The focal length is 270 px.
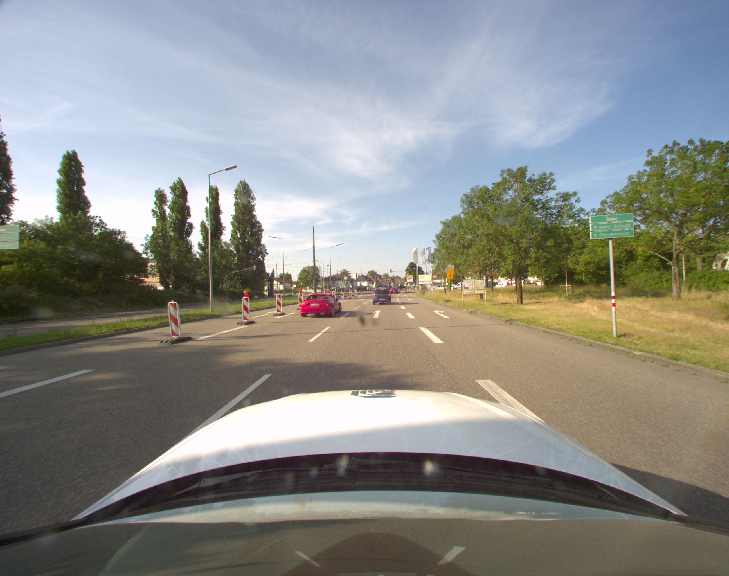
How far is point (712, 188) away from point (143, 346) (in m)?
22.9

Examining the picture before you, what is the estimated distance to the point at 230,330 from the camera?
400 inches

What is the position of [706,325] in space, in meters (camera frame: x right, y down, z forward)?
(10.37, 1.18, 8.39)

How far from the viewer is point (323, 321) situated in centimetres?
1327

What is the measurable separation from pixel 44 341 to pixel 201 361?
18.9 feet

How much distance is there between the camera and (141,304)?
30775mm

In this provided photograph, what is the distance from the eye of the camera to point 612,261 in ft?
112

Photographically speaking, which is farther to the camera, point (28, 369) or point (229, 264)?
point (229, 264)

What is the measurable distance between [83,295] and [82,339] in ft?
91.6

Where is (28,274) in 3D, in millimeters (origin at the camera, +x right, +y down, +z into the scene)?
(-32196, -1056, 25733)

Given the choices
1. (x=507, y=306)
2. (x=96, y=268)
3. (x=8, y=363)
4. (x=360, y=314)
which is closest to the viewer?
(x=8, y=363)

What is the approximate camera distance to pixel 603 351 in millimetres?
6261

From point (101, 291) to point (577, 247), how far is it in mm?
43280

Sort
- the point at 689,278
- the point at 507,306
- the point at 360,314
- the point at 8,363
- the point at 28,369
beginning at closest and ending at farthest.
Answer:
the point at 28,369 → the point at 8,363 → the point at 360,314 → the point at 507,306 → the point at 689,278

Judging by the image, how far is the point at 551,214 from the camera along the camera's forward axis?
702 inches

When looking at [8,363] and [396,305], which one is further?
[396,305]

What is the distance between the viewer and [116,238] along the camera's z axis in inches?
1319

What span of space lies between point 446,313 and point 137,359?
1351 cm

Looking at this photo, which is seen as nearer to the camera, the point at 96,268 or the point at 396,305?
the point at 396,305

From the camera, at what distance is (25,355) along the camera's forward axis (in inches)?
261

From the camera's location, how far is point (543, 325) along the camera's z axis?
947 cm

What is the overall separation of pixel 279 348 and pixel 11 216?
56.2 meters

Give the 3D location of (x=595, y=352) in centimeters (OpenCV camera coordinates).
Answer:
(518, 149, 626)
